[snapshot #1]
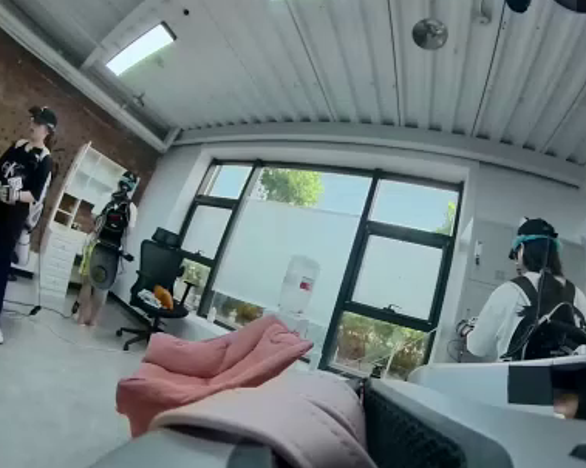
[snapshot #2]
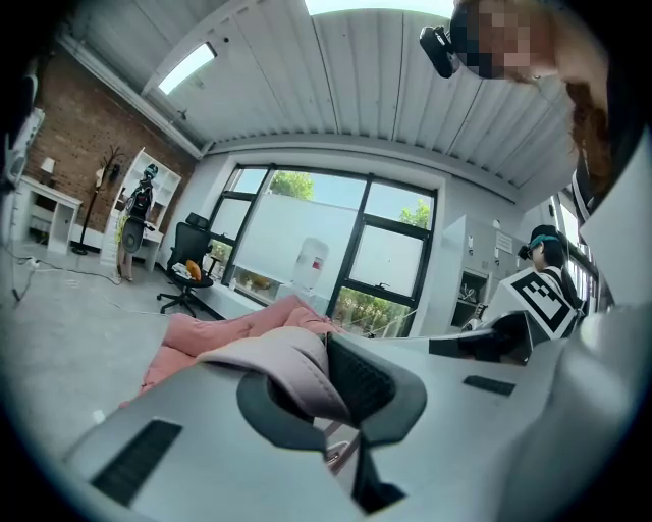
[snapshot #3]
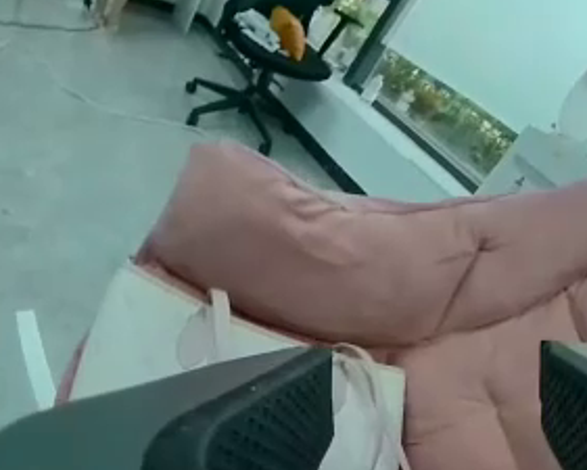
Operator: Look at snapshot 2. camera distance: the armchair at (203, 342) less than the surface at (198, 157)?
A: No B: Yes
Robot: B
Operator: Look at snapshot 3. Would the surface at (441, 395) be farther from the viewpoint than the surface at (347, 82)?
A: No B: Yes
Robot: A
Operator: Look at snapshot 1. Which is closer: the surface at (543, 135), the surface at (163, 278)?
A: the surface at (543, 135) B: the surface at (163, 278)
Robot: A
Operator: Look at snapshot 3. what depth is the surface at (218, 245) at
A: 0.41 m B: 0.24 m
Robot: A
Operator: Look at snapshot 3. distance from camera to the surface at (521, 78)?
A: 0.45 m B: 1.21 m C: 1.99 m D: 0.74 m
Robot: B
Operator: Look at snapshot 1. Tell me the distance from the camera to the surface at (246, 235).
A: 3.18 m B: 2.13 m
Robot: A
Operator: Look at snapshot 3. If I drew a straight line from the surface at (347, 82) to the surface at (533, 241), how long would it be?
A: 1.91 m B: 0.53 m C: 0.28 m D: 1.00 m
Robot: A
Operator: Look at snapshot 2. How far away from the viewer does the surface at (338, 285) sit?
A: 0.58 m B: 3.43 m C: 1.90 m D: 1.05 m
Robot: C
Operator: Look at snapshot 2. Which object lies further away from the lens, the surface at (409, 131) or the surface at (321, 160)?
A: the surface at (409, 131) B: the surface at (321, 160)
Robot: B
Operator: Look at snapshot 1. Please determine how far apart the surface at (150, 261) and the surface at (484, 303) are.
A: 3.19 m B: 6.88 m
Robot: A
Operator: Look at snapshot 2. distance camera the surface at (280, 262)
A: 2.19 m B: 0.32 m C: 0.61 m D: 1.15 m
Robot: A
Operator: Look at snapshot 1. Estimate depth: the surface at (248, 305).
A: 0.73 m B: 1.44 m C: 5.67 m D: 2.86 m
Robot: D
